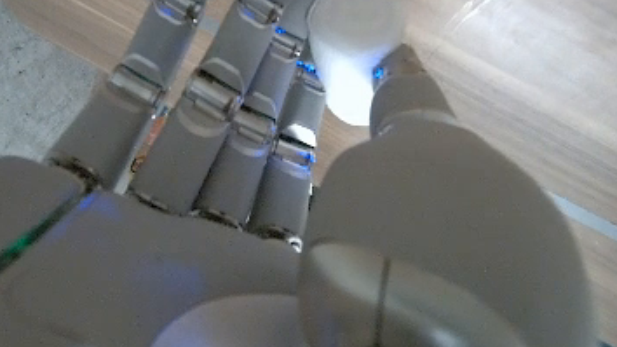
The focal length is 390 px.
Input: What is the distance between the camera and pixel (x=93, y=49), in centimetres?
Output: 43.0
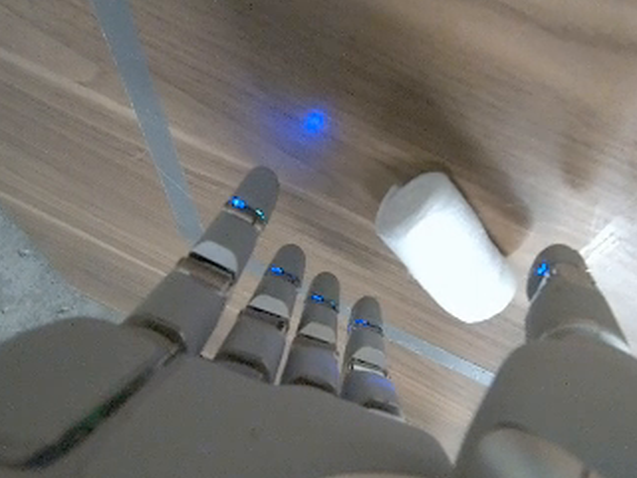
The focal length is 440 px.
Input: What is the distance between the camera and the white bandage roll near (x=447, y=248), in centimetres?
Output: 15.6
